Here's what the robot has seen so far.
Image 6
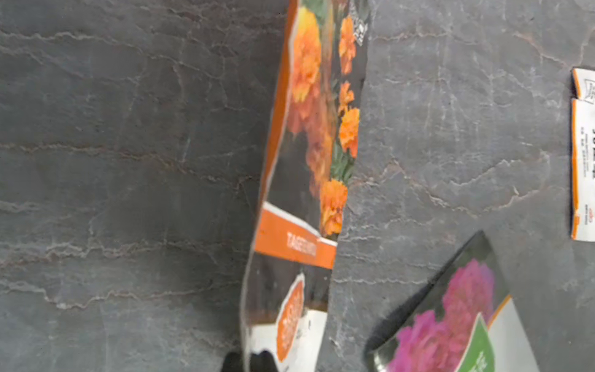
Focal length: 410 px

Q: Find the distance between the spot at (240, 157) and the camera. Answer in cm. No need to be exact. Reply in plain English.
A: I'd say 17 centimeters.
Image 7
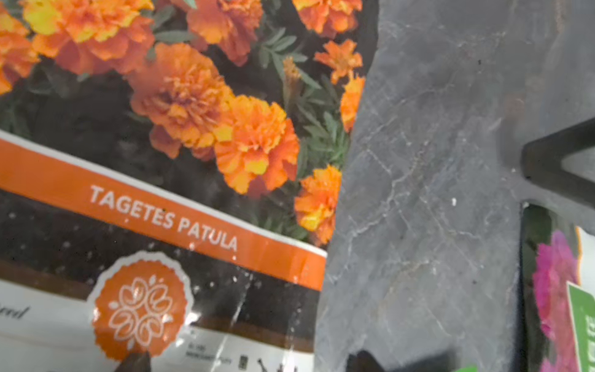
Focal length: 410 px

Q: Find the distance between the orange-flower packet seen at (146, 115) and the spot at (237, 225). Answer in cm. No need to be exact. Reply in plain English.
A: Around 4 centimeters.
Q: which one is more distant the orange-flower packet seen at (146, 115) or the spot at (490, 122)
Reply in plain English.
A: The more distant is the spot at (490, 122).
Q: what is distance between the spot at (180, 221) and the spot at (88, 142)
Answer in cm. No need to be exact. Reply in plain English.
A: Looks like 3 centimeters.
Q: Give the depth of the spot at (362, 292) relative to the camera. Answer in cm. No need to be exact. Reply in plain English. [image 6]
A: Depth: 21 centimeters.
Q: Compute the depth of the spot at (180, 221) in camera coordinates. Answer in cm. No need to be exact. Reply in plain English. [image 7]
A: The depth is 10 centimeters.
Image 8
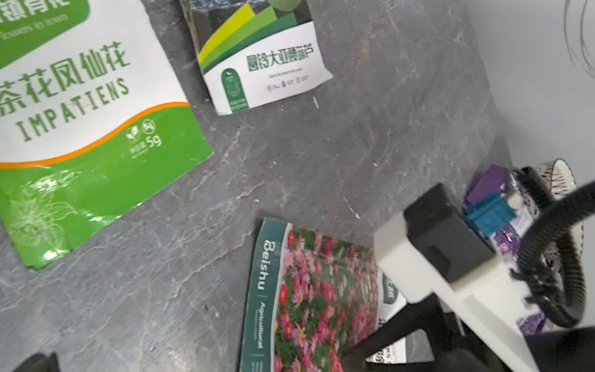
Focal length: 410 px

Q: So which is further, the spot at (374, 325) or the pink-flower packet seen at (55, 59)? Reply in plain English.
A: The spot at (374, 325) lies farther out.
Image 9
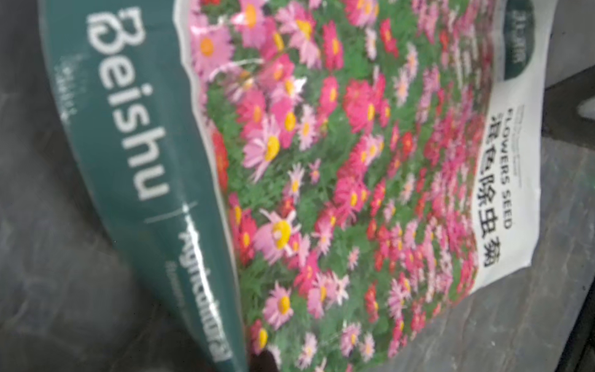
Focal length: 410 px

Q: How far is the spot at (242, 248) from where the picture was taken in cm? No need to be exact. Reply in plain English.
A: Close to 9 centimeters.
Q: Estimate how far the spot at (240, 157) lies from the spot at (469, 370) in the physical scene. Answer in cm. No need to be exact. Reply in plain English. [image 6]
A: About 17 centimeters.
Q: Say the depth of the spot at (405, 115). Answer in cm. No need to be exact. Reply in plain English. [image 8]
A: The camera is 40 centimeters from the spot at (405, 115).
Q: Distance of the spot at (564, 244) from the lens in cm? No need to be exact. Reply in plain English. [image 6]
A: 31 centimeters from the camera.
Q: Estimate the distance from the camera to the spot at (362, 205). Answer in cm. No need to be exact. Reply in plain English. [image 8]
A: I'd estimate 34 centimeters.
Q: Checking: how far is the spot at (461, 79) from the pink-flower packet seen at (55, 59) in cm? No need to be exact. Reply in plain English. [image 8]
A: Close to 45 centimeters.
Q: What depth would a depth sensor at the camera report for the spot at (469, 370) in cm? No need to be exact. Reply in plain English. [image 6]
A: 25 centimeters from the camera.
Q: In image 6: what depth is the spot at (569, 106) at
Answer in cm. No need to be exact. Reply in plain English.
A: Depth: 31 centimeters.
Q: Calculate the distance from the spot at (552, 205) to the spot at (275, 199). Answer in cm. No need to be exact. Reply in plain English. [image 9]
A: Estimated: 16 centimeters.
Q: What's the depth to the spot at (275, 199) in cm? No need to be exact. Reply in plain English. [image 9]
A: Looks like 9 centimeters.
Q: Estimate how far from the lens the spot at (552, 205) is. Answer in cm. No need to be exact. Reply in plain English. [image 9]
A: Its depth is about 20 centimeters.
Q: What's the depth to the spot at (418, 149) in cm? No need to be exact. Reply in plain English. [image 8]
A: Its depth is about 41 centimeters.
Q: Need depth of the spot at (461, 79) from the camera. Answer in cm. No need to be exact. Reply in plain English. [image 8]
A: Roughly 50 centimeters.
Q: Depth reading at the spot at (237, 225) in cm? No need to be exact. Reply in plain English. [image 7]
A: The depth is 11 centimeters.
